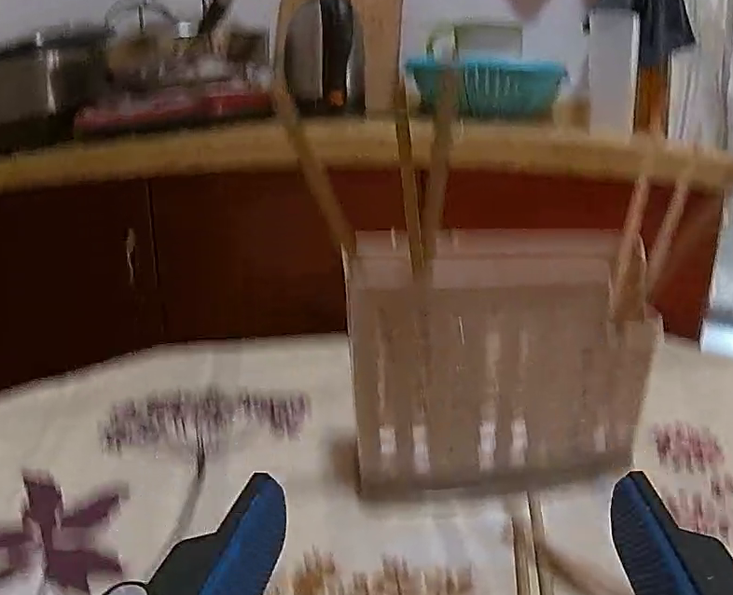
Which would the camera see as farther away: the surface at (319, 224) or the kettle at (321, 54)? the kettle at (321, 54)
Could you check if the flowered cloth at (13, 483) is closer to the camera than 60 cm? Yes or no? yes
How distant is the teal basket at (484, 87) from the slotted pinkish utensil holder at (503, 371) (centimetres)? approximately 70.3 cm
Give me the direct distance from the surface at (587, 286) to the flowered cloth at (13, 483). (Unit: centimetres) approximately 39.7 cm
From the camera's point of view, is the slotted pinkish utensil holder at (503, 371) or the teal basket at (484, 87) farther away? the teal basket
In terms of depth, which comes first from the camera: the surface at (126, 282) or the surface at (695, 53)? the surface at (126, 282)
In the actual world, the surface at (214, 556) is how far from the kettle at (321, 54) (centimetres)? approximately 90.3 cm
From this vantage point, how far off is the surface at (587, 286) (centimetres)? approximately 27.9 cm
